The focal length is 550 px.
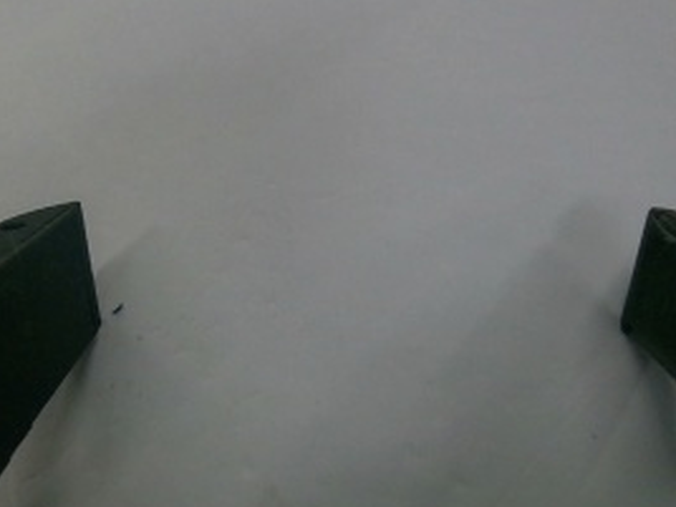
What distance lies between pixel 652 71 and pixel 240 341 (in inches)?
4.26

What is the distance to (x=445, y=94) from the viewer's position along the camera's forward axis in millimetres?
118

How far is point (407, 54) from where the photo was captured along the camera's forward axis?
0.122m

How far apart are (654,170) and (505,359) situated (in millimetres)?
53

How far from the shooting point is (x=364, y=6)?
0.127 m

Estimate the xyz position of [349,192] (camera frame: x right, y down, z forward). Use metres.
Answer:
(0.002, -0.012, 0.108)

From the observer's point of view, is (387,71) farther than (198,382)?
Yes

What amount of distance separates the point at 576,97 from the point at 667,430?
0.069m

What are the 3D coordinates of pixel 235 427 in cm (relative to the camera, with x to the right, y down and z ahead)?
(-1.7, 2.9, 9.0)

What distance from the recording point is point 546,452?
9.1 cm

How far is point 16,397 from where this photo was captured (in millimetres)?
67

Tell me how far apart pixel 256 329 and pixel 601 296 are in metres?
0.064

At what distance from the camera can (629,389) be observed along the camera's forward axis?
0.314 ft

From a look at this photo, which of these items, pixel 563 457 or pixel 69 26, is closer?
pixel 563 457

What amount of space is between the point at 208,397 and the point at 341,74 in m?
0.072

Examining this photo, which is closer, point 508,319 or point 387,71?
point 508,319

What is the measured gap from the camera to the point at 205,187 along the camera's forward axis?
107mm

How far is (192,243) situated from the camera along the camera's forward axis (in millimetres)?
102

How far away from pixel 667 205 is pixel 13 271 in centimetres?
11.5

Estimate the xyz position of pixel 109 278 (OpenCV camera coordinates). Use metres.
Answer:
(-0.042, 0.005, 0.099)

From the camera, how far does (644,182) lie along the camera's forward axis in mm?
112
